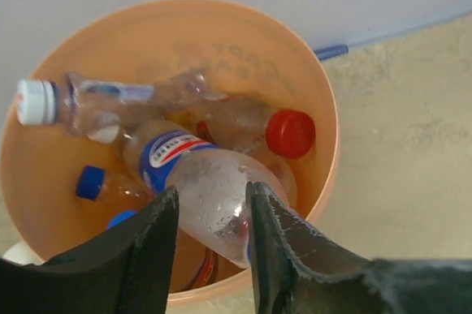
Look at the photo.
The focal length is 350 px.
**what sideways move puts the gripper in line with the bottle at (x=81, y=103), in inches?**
left 4.1 in

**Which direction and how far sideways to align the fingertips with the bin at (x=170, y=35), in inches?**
left 2.1 in

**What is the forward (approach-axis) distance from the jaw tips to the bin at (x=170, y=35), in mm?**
roughly 199 mm

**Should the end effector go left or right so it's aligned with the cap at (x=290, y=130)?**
right

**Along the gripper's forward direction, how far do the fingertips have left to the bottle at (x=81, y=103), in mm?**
roughly 103 mm

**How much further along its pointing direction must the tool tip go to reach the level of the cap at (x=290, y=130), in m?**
roughly 0.099 m

